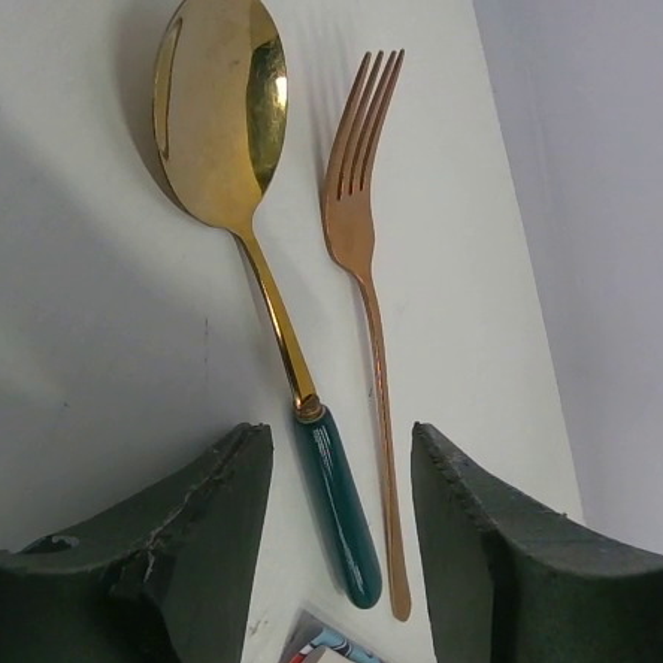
<question>In the photo, does the gold spoon at pixel column 221, row 63 appear to the left of the hand? True or false?</question>
<answer>true</answer>
<question>Determine the left-right offset of the teal handle from the fingertips. Answer in inches. Just the number. Count left as positive.</question>
<answer>-0.2</answer>
<question>Current distance from fingertips to the copper fork? Answer in inches. Just the number.</question>
<answer>2.6</answer>
<question>What distance is the teal handle from the camera at? Answer in inches. Just the number.</question>
<answer>7.2</answer>
<question>In the approach direction, what's the distance between the fingertips and the gold spoon at pixel column 221, row 63? Answer in inches. Just the number.</question>
<answer>1.3</answer>
